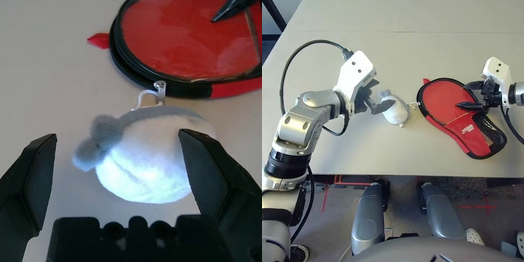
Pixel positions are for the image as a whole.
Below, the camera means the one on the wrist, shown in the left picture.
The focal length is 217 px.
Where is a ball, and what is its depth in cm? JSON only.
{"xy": [151, 164], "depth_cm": 12.3}
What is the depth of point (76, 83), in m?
0.245
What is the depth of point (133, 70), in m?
0.230
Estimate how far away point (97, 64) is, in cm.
25.7
